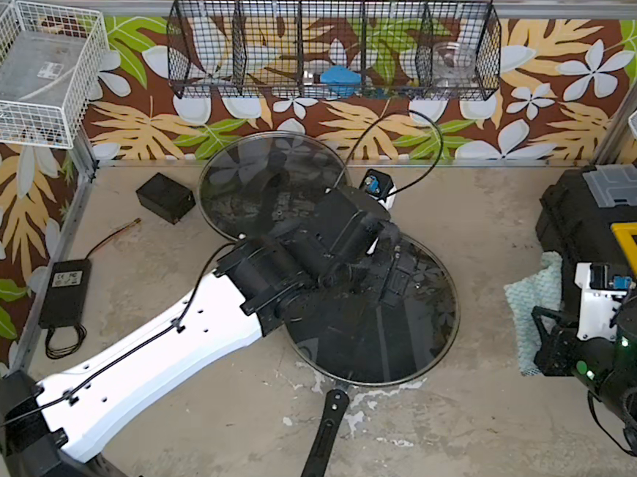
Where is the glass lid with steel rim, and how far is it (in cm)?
(346, 331), 77.7 cm
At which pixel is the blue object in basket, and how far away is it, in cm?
(339, 78), 95.9 cm
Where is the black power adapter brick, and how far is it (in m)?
(64, 303), 0.985 m
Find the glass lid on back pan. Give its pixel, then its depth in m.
(260, 189), 0.954 m
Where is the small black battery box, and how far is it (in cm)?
(163, 196), 113.1 cm
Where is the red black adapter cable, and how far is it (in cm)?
(53, 355), 92.7 cm
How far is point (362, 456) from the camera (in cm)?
83.6
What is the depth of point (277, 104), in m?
1.15
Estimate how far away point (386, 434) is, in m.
0.86
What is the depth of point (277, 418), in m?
0.87
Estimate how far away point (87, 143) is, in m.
1.22
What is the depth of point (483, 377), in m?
0.92
